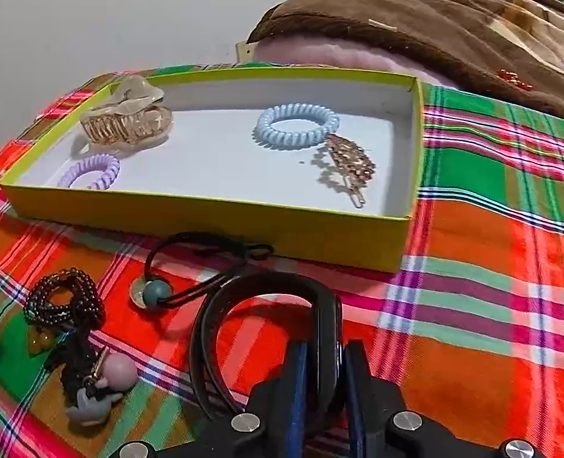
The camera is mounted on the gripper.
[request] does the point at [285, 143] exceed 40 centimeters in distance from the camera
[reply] no
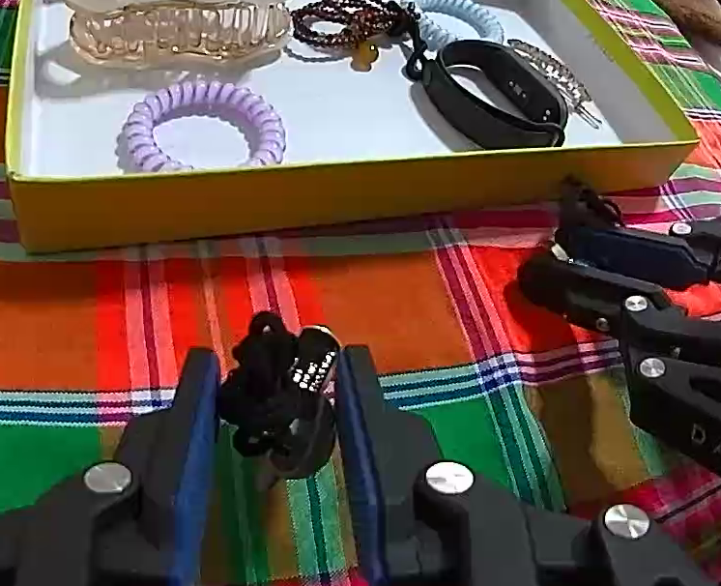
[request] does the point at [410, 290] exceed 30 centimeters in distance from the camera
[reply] no
